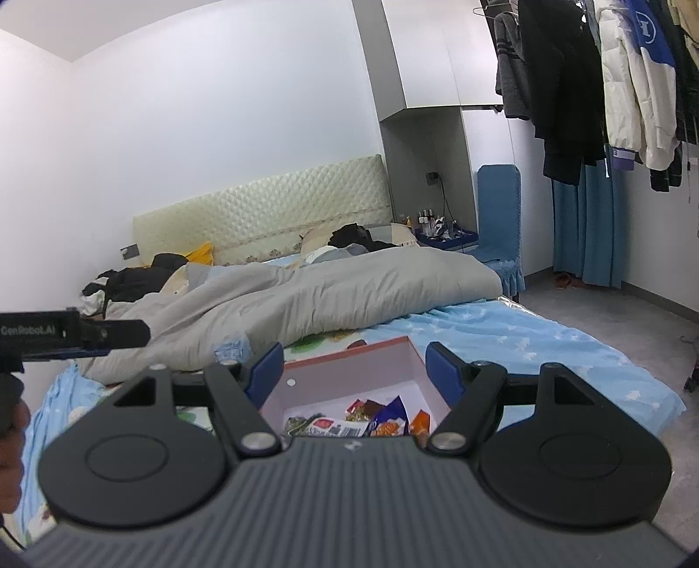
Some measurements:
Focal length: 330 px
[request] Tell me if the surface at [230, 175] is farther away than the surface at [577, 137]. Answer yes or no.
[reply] yes
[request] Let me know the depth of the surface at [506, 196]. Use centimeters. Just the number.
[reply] 162.1
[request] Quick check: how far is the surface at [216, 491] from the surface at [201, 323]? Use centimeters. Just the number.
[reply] 102.6
